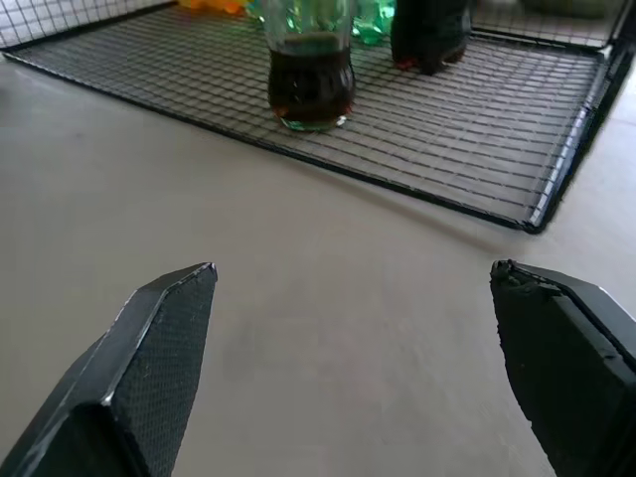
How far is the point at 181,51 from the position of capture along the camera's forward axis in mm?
375

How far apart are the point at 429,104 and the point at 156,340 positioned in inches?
10.42

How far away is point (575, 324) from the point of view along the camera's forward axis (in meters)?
0.07

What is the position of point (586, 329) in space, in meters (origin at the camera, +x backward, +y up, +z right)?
(-0.066, -0.016, 0.047)

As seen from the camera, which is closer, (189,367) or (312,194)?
(189,367)

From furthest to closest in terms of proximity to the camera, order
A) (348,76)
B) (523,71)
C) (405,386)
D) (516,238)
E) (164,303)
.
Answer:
(523,71)
(348,76)
(516,238)
(405,386)
(164,303)

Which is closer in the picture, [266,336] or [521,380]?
[521,380]

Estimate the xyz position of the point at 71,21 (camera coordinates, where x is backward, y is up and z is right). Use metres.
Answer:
(-0.434, 0.242, -0.268)

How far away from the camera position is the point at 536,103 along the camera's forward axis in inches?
10.87

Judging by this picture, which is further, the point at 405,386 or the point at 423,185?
the point at 423,185

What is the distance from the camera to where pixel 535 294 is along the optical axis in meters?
0.08

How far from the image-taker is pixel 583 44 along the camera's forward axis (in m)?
0.34

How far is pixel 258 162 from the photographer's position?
0.24 m

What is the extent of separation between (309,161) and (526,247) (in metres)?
0.12

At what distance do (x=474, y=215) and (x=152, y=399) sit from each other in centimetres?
16.7

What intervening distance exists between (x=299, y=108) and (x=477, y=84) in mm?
149

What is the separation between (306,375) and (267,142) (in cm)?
16.1

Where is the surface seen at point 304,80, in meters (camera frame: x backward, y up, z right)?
(-0.246, 0.098, -0.004)

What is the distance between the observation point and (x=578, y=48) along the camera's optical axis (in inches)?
13.39

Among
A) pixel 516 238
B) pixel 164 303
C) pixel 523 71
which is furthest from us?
pixel 523 71

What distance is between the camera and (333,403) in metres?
0.13

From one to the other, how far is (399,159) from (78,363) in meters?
0.20

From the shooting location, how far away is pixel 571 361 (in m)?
0.07
